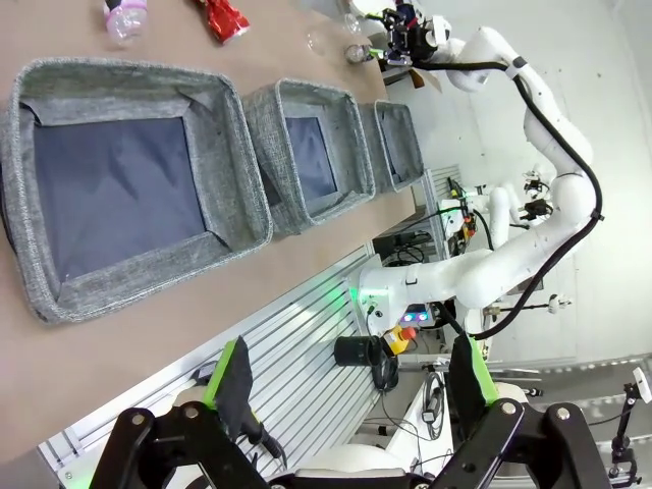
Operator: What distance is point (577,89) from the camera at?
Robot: 2670 mm.
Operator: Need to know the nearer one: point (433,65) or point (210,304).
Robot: Point (210,304).
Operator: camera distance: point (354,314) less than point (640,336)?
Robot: Yes.
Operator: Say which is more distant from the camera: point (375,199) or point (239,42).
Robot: Point (375,199).
